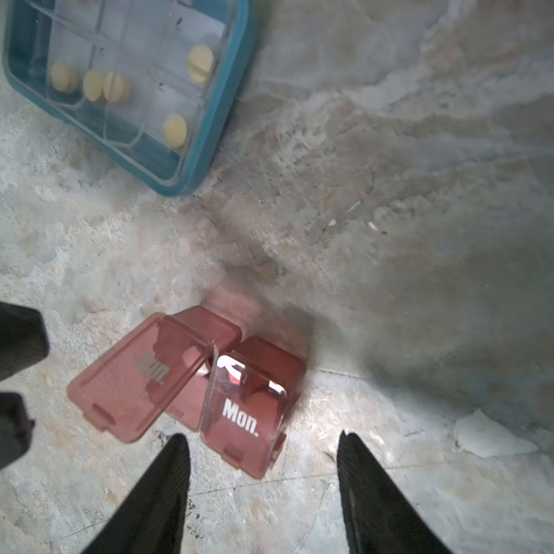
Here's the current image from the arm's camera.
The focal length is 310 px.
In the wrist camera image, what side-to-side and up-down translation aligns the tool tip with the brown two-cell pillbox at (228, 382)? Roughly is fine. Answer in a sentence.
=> You'd go 0.01 metres to the left and 0.01 metres up.
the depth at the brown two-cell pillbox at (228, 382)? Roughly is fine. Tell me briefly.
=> 0.11 metres.
